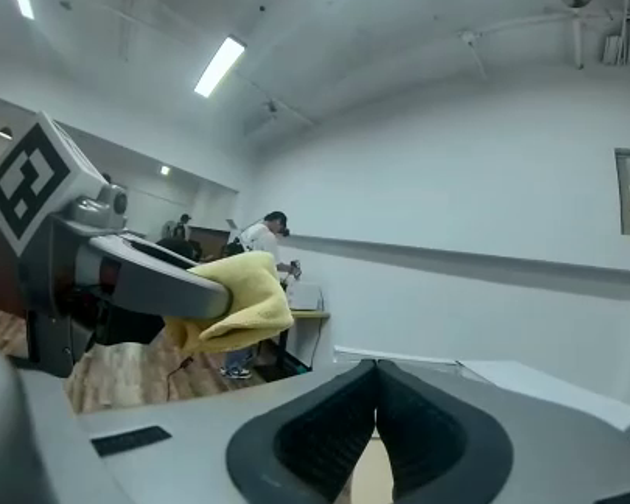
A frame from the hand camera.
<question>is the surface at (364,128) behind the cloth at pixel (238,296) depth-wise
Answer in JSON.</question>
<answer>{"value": true}</answer>
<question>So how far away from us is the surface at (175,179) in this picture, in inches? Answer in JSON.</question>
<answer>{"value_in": 164.7}</answer>
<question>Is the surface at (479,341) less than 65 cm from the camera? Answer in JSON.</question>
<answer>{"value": false}</answer>
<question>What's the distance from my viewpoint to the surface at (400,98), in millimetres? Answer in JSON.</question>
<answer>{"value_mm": 1958}</answer>
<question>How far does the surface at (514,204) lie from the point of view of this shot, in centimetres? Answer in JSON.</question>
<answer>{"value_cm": 108.0}</answer>
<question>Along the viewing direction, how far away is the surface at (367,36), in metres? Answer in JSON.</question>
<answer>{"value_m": 1.578}</answer>
